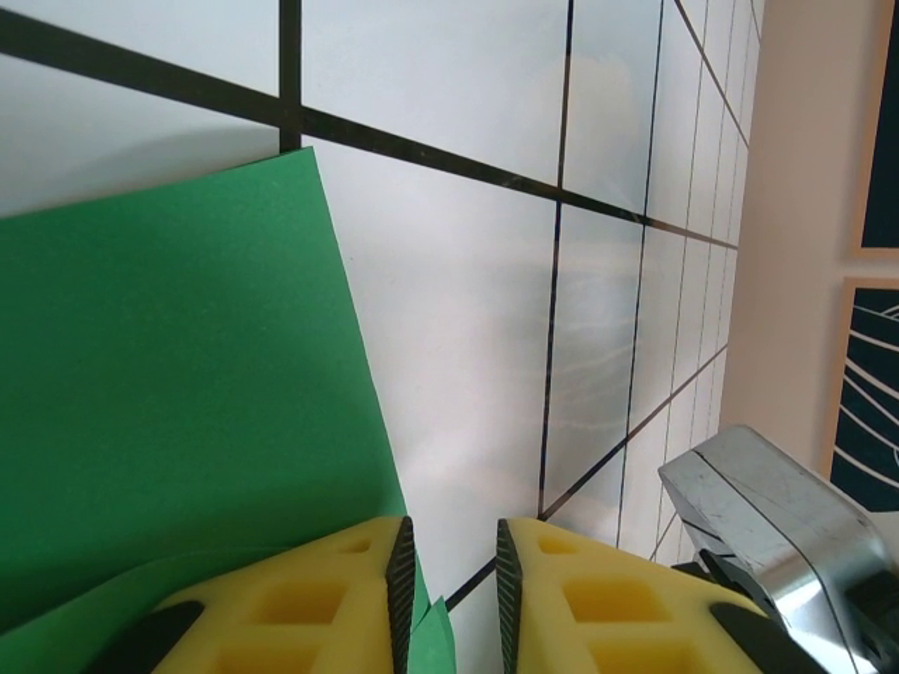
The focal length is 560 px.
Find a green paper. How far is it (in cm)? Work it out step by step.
Location: (188, 410)
Endpoints: (105, 199), (201, 574)
Size in the image = √((201 - 105)² + (574 - 199)²) = 387 px
Physical size ≈ 4.6 cm
Depth = focal length · physical size / size in the image = 560 · 4.6 / 387 = 6.7 cm
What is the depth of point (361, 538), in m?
0.082
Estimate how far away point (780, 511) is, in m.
0.107
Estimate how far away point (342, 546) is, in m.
0.079
